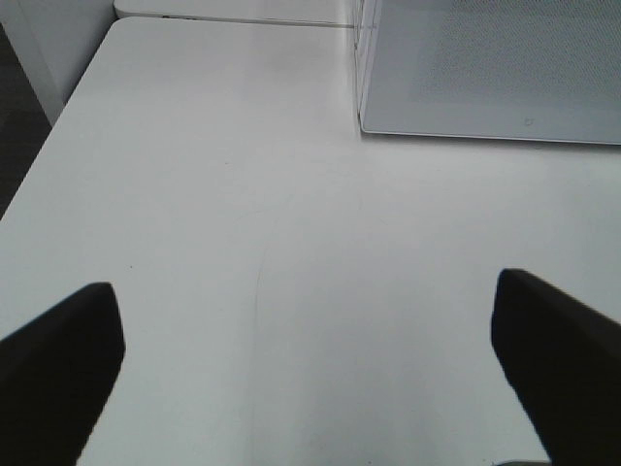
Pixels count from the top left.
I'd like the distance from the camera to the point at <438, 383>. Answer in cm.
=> 36.8 cm.
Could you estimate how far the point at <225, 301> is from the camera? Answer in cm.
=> 40.9 cm.
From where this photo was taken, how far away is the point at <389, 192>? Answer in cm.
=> 49.6 cm.
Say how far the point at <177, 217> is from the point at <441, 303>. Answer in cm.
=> 25.9 cm.
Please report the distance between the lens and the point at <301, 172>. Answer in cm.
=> 51.1 cm.
